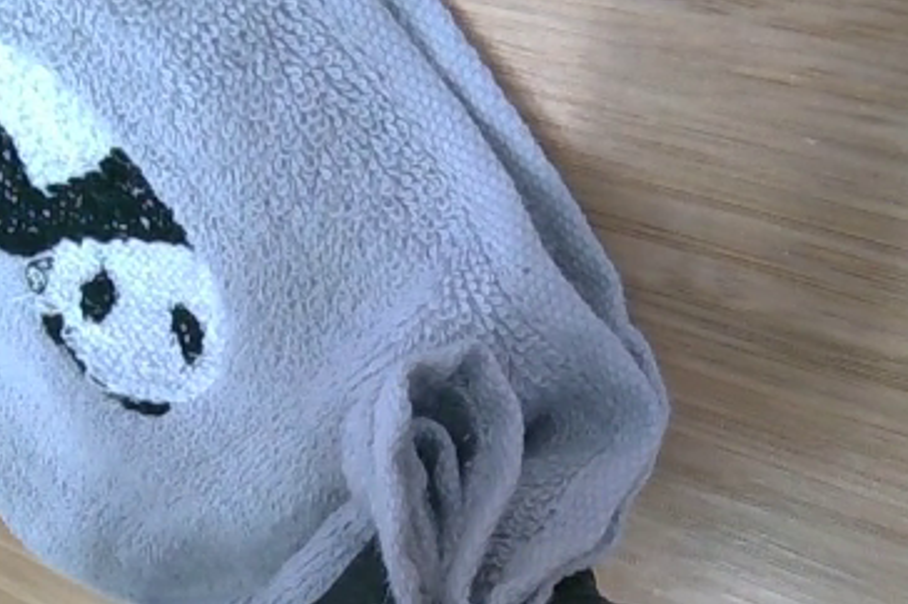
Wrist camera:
Does the extended centerline of the gripper come within 3 cm of the black-and-white panda at 56,238? Format: JSON

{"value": false}

Distance from the jaw tips to the black-and-white panda at 56,238 along the approach axis (cm)? A rough figure will do. Format: JSON

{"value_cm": 4}

